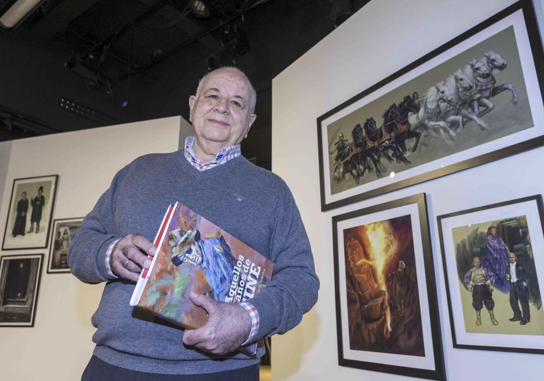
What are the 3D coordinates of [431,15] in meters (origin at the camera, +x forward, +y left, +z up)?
(2.30, -0.92, 1.00)

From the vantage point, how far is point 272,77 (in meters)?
4.90

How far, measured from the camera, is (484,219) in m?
1.79

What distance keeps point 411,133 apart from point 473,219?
0.61 metres

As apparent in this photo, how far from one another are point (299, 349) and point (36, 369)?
287cm

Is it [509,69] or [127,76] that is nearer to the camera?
[509,69]

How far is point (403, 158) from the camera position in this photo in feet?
7.32

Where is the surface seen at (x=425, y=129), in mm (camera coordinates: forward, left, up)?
(2134, -821, 327)

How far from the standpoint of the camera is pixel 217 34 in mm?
4962

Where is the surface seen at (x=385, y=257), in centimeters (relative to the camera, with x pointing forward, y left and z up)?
(223, -63, -38)

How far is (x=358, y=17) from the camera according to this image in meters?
2.83

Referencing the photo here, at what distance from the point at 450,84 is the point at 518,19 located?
1.27 feet

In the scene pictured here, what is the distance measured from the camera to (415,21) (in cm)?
239

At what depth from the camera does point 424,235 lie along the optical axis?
2.03m

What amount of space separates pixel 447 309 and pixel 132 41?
5650mm

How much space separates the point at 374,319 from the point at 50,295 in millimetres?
3426

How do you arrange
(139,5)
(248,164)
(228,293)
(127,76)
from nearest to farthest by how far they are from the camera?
(228,293) → (248,164) → (139,5) → (127,76)

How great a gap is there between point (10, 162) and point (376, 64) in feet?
14.4

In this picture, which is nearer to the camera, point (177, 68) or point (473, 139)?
point (473, 139)

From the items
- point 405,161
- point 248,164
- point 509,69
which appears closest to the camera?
point 248,164

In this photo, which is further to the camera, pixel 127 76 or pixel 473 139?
pixel 127 76

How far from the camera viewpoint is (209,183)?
1332mm

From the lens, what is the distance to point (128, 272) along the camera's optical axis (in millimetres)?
1004
